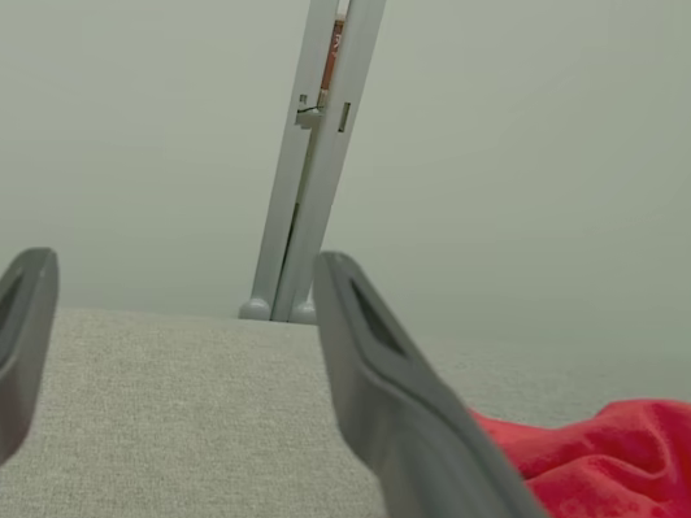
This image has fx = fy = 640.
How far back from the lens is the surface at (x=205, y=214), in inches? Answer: 29.8 inches.
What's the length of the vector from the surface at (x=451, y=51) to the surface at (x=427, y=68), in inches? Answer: 1.2 inches.
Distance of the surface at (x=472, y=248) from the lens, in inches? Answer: 35.0 inches.
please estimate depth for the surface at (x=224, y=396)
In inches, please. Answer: 15.3 inches.
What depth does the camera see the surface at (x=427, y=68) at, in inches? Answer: 30.3 inches.
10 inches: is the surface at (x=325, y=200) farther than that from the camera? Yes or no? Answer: Yes.
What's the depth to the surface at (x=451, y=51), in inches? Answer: 30.3 inches.
